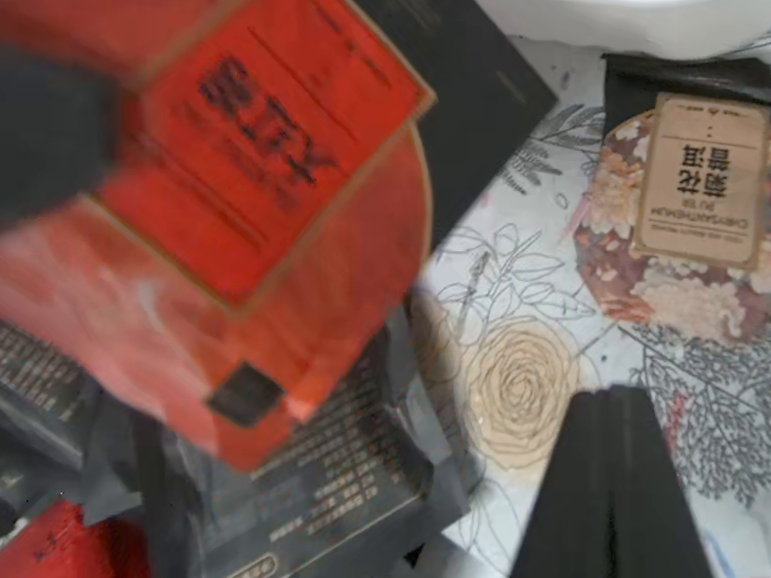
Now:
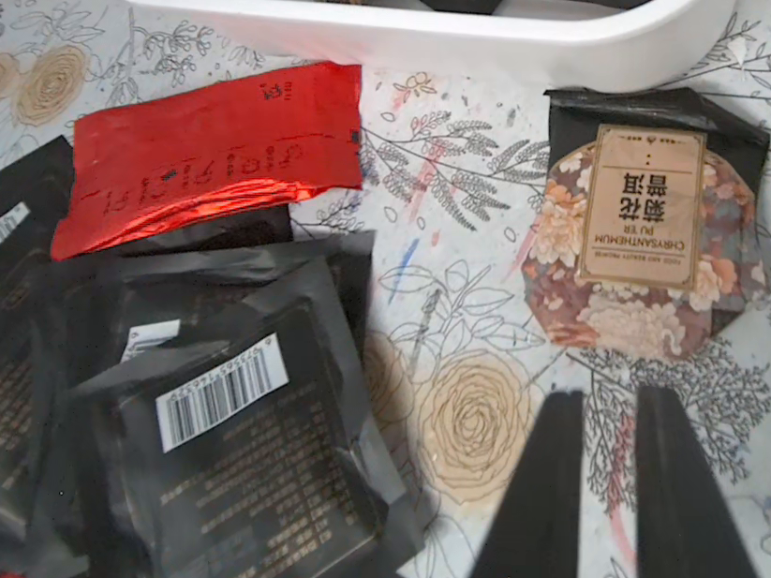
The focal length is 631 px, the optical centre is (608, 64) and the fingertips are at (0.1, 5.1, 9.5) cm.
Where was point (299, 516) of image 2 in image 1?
[346, 470]
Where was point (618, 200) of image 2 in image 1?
[677, 172]
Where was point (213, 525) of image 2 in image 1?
[261, 472]
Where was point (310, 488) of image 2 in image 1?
[357, 443]
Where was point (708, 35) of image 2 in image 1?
out of view
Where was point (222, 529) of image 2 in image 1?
[270, 477]
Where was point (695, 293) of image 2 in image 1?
[757, 274]
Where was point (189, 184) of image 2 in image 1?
[240, 133]
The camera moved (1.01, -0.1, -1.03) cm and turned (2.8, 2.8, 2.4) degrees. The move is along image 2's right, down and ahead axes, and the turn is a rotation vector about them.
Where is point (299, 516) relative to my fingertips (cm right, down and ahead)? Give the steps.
Same point in image 1: (346, 470)
Lens distortion: small, but non-square pixels can throw off triangulation
Depth ~ 17.8 cm
Right of the camera ~ -8.7 cm
Down from the camera ~ 11.9 cm
Offset = (right, down, depth) - fingertips = (-8.7, 11.9, 17.8) - (0.1, 5.1, 9.5) = (-8.8, 6.8, 8.3) cm
If I closed now, would that point be between the fingertips? no
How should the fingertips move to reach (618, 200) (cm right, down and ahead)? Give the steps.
Same point in image 1: (677, 172)
Lens distortion: small
Without the rotation = (677, 172) rotated by (-2.8, -2.8, -2.4) degrees = (652, 201)
Disparity in x = 652 - 618 = 34 px
Pixels from centre = 652 - 608 = 44 px
Depth = (focal length * move right - pixels from centre * move ahead) / disparity = (631 * 1.01 - 44 * (-1.03)) / 34 = (637.31 - (-45.32)) / 34 = 682.63 / 34 = 20.1 cm
Right of the camera ~ 0.3 cm
Down from the camera ~ 4.1 cm
Offset = (right, down, depth) - fingertips = (0.3, 4.1, 20.1) - (0.1, 5.1, 9.5) = (0.2, -1.0, 10.6) cm
If I closed now, would that point be between the fingertips? no
